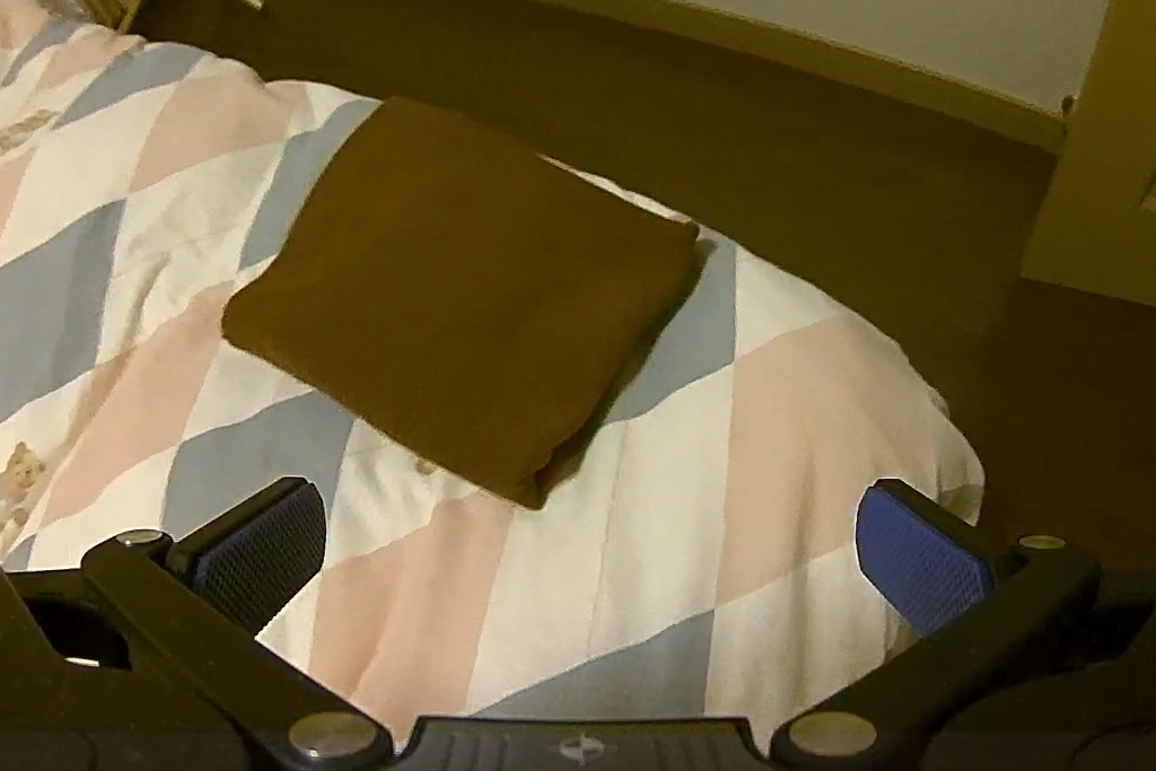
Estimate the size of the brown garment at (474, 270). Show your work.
Actual size: about 19.6 cm
Edges: (379, 429), (542, 158)
Size in the image = sqrt((542 - 379)^2 + (429 - 158)^2) = 316 px
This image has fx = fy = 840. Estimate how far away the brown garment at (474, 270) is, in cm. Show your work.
Distance = focal length * actual size / size in the image = 840 * 19.6 / 316 = 52.1 cm
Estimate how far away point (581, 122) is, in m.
1.429
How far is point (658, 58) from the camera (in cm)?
149.0
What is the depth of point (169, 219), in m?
0.578
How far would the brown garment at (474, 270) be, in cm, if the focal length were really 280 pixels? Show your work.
Distance = focal length * actual size / size in the image = 280 * 19.6 / 316 = 17.4 cm
